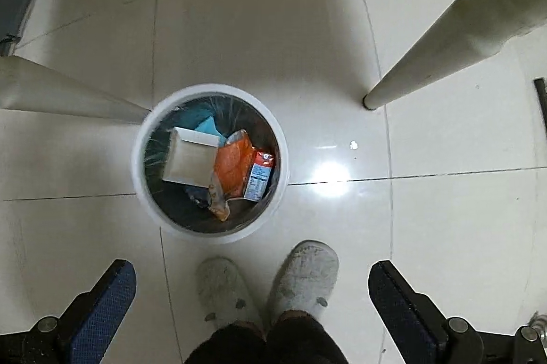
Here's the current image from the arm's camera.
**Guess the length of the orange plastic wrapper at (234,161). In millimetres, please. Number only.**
108

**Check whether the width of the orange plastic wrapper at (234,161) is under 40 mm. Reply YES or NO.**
NO.

